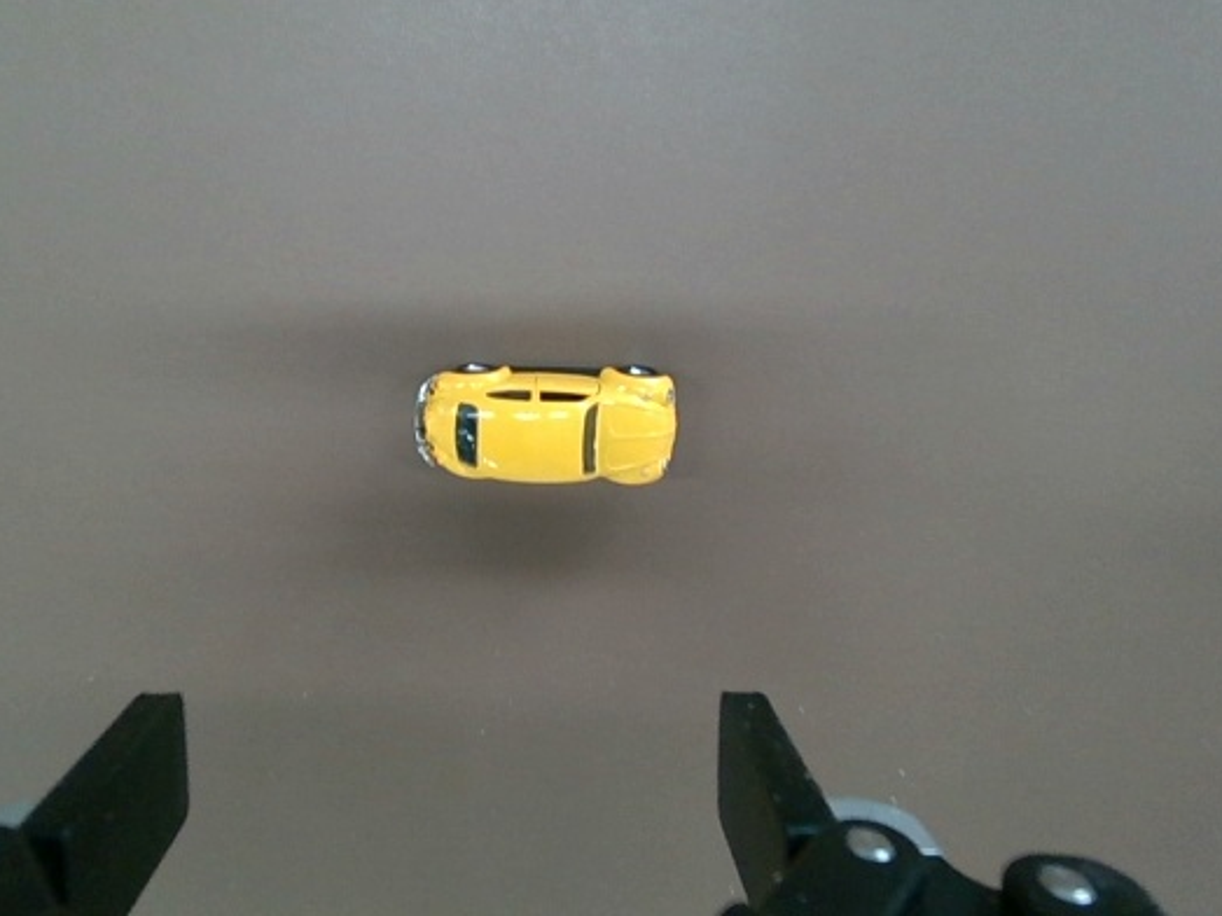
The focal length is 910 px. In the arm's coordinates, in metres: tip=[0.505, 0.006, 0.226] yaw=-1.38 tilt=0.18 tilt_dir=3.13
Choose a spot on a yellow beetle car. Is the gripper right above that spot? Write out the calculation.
Yellow beetle car: at (491, 424)
Spot straight below the gripper: (506, 373)
Offset right in the picture ≈ -0.005 m
Offset up in the picture ≈ -0.016 m
Picture right, in the arm's axes = (cos(yaw), sin(yaw)) = (cos(-1.38), sin(-1.38)) = (0.190, -0.982)
Picture up, in the arm's axes = (-sin(yaw), cos(yaw)) = (0.982, 0.190)
Move = offset right × picture right + offset up × picture up = -0.005 × (0.190, -0.982) + (-0.016) × (0.982, 0.190) = (-0.017, 0.002) m
Target = tip + move = (0.505, 0.006) + (-0.017, 0.002) = (0.488, 0.008) m
Length of the move = √((-0.017)² + 0.002²) = 0.017 m
Lined up (within 0.02 m)? 0.017 < 0.02, so yes
